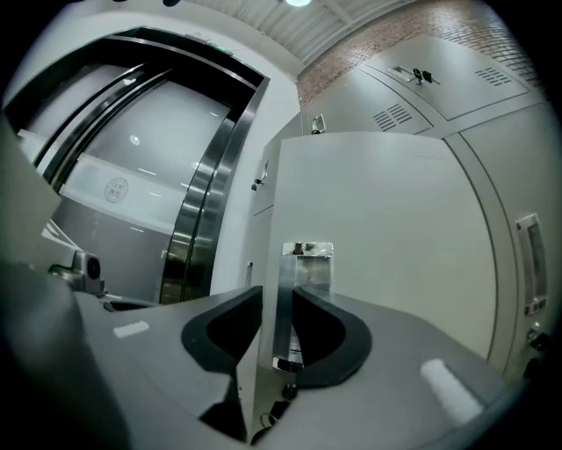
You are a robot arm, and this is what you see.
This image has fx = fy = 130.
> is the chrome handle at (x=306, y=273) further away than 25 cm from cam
no
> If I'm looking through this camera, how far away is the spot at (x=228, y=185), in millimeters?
Its depth is about 521 mm.
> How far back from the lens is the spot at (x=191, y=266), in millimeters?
Somewhere near 367 mm.
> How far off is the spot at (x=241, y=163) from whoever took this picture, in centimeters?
60.3 cm.
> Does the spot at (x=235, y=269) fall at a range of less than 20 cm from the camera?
no
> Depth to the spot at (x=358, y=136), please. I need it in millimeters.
Roughly 137 mm from the viewpoint.
